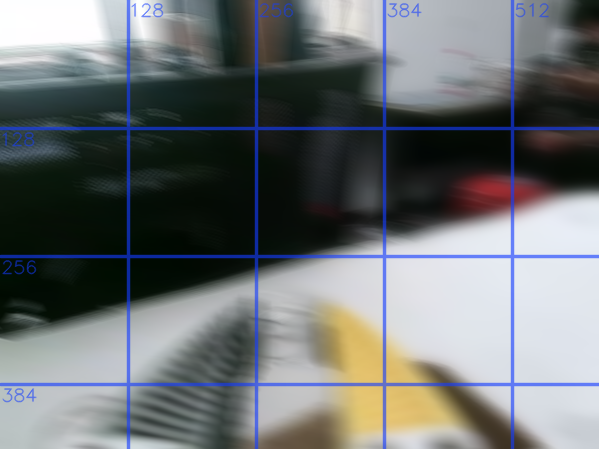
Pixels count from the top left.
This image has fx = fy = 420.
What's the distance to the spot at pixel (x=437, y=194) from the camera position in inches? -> 98.7 inches.
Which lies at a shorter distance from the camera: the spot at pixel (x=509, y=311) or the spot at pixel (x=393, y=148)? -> The spot at pixel (x=509, y=311).
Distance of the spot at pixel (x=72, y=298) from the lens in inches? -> 22.3 inches.
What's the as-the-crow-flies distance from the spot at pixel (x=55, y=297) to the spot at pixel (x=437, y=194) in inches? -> 89.6 inches.
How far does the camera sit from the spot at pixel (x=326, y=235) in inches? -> 26.3 inches.
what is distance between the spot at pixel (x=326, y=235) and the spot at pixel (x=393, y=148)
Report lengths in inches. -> 68.5 inches.
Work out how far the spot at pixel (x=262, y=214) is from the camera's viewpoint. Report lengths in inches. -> 24.0 inches.
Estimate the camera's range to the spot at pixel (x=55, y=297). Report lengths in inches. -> 21.9 inches.
